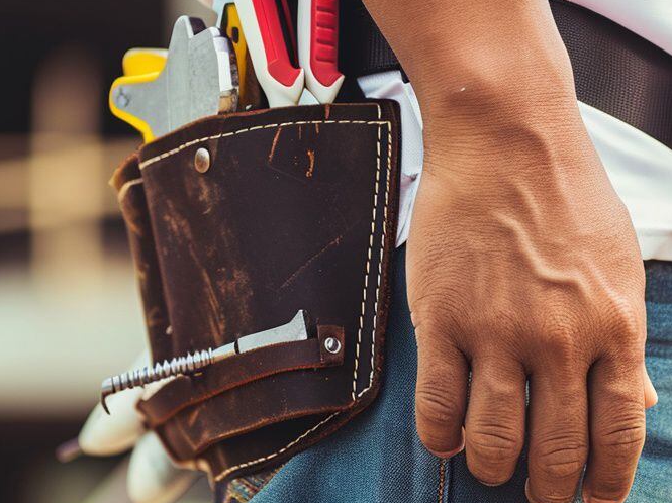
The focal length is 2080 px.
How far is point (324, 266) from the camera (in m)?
0.909
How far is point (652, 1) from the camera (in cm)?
93.9
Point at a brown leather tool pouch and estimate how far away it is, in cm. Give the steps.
Position in the image: (265, 269)
Edges: (232, 475), (289, 109)
Apparent size = sqrt((289 - 232)^2 + (475 - 109)^2) = 370 px
Physical size: about 16.3 cm
Depth = focal length * physical size / apparent size = 2080 * 16.3 / 370 = 91.6 cm
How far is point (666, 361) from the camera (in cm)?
91.7
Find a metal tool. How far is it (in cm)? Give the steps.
Position in the image: (208, 356)
Edges: (102, 391), (311, 323)
Apparent size = sqrt((311 - 102)^2 + (391 - 323)^2) = 220 px
Physical size: about 9.8 cm
Depth = focal length * physical size / apparent size = 2080 * 9.8 / 220 = 92.7 cm
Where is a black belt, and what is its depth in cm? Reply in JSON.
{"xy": [596, 74], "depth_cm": 92.5}
